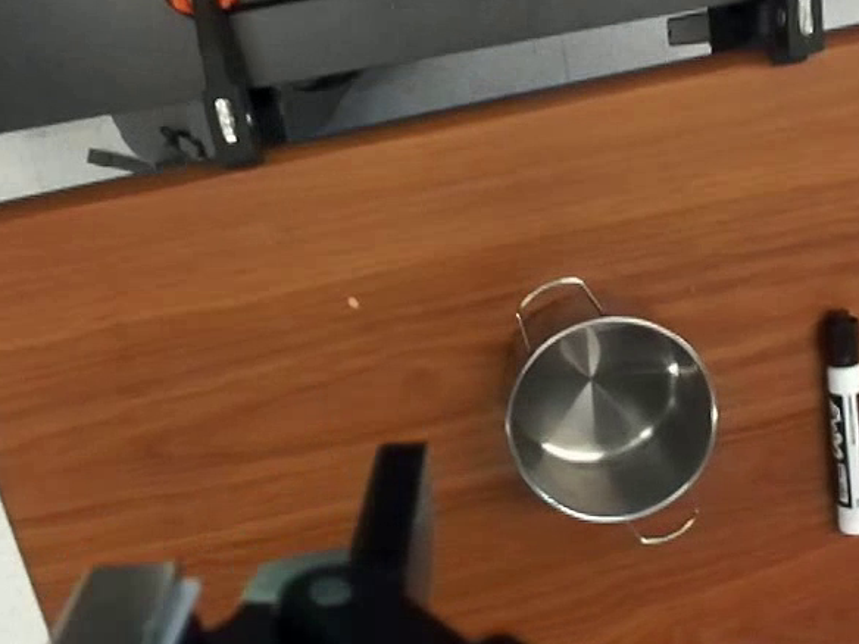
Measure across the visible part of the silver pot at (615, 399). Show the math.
Real span ~ 10.0 cm
Opposite edges: (519, 366), (701, 470)
Apparent span = sqrt((701 - 519)**2 + (470 - 366)**2) = 210 px
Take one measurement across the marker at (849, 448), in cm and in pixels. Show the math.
Real span ~ 12.8 cm
Opposite edges: (838, 310), (856, 534)
Apparent span = sqrt((856 - 838)**2 + (534 - 310)**2) = 225 px
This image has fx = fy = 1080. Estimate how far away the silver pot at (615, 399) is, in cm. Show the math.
Distance from the camera = focal length * real span / apparent span = 1080 * 10.0 / 210 = 51.4 cm
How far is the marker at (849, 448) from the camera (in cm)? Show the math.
Distance from the camera = focal length * real span / apparent span = 1080 * 12.8 / 225 = 61.4 cm
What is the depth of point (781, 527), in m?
0.606
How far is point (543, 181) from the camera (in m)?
0.535
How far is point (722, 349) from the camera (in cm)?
57.1
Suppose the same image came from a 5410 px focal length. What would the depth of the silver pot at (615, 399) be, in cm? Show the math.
Distance from the camera = focal length * real span / apparent span = 5410 * 10.0 / 210 = 257.6 cm
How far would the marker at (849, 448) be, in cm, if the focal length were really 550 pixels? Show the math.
Distance from the camera = focal length * real span / apparent span = 550 * 12.8 / 225 = 31.3 cm
